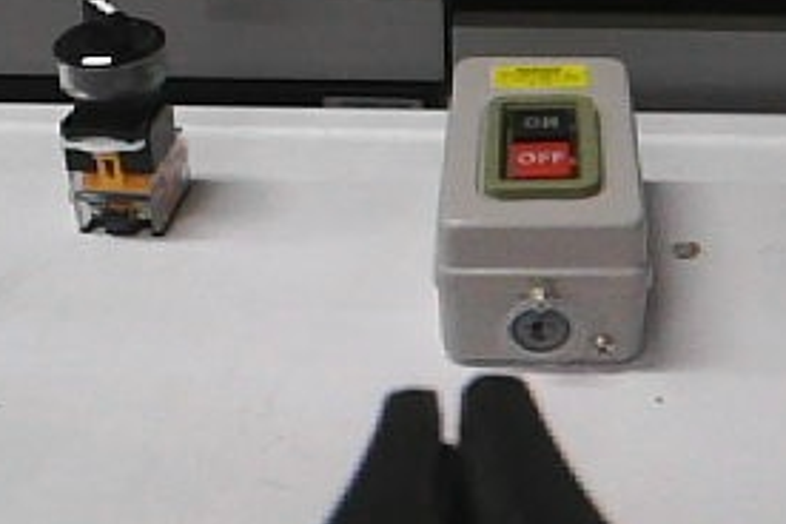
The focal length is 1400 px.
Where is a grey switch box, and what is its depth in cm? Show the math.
Position in the image: (539, 212)
Opposite edges: (439, 210), (645, 210)
Span in pixels = 645 - 439 = 206 px
Actual span ≈ 5.5 cm
Distance from the camera = focal length × actual span / span in pixels = 1400 × 5.5 / 206 = 37.4 cm
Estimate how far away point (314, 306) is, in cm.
42.0
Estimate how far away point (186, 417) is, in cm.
37.8
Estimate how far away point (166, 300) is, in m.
0.424
